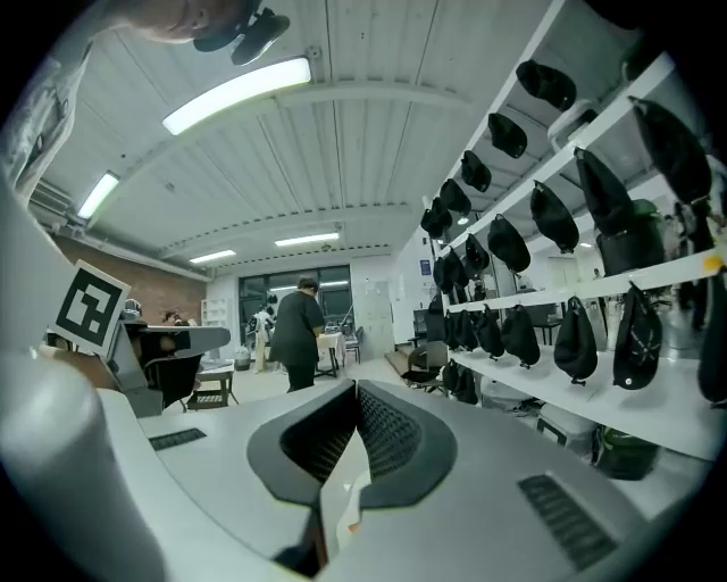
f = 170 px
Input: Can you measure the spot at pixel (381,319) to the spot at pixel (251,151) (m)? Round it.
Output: 3.72 meters
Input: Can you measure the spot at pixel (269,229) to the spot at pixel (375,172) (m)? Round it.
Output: 1.92 meters
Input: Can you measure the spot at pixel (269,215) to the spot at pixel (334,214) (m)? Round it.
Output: 1.10 meters
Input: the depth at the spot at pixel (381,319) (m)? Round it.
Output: 3.89 meters
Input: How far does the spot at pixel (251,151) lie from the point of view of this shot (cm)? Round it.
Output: 133 centimeters
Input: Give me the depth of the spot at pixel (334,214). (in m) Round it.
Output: 2.67 meters
